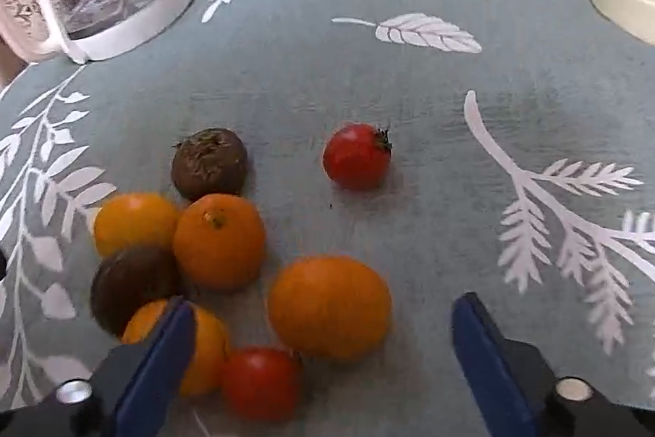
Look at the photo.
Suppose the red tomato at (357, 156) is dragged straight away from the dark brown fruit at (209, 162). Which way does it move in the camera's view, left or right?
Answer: Right.
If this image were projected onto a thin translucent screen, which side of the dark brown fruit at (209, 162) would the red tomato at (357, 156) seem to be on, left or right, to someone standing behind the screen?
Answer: Left.
